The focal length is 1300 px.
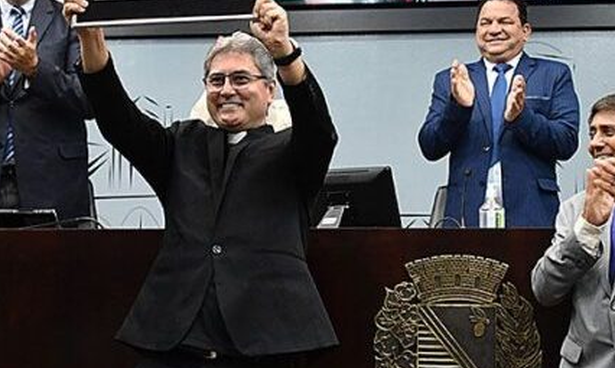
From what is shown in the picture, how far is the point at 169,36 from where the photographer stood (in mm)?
6246

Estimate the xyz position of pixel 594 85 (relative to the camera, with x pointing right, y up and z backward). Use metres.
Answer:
(1.32, 0.45, -5.93)

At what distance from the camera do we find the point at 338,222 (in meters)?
3.58

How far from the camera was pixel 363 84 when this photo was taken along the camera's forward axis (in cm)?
611

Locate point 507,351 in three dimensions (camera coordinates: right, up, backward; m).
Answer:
(0.51, -0.43, -3.31)

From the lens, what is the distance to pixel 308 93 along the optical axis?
272cm

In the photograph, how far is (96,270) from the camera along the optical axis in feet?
11.5

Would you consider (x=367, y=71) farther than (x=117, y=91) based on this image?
Yes

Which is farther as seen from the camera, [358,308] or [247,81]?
[358,308]

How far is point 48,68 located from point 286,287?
1.40 m

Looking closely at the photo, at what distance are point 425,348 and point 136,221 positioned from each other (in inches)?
122

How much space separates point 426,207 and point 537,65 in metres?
1.92

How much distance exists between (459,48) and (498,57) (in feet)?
6.19

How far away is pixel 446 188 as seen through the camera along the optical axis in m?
4.30

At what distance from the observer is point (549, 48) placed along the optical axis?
5.95 m

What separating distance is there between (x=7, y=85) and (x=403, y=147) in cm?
256

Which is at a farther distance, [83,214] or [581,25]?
[581,25]

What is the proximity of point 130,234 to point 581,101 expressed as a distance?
3.02m

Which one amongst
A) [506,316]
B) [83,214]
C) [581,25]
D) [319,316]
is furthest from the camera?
[581,25]

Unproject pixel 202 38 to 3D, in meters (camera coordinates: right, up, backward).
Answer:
(-0.50, 0.70, -6.24)

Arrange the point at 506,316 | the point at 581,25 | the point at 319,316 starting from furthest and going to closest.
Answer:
the point at 581,25, the point at 506,316, the point at 319,316

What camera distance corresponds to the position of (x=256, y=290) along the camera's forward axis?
2.73 m

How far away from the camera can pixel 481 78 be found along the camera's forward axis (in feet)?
13.7
